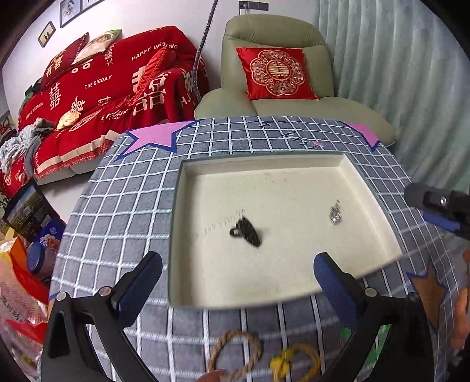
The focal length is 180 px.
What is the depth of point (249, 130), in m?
0.39
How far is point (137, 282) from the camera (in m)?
0.07
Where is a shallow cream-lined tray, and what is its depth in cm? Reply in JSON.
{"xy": [286, 194], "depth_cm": 26.3}
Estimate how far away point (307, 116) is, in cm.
69.7
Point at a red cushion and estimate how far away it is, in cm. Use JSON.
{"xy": [275, 72], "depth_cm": 79.2}
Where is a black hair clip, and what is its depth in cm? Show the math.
Pixel: (243, 228)
Edge pixels: (236, 224), (260, 244)
Apparent size = √((260 - 236)² + (244 - 224)²) = 31 px
Actual size ≈ 3.8 cm
Depth = focal length × actual size / apparent size = 180 × 3.8 / 31 = 22.1 cm
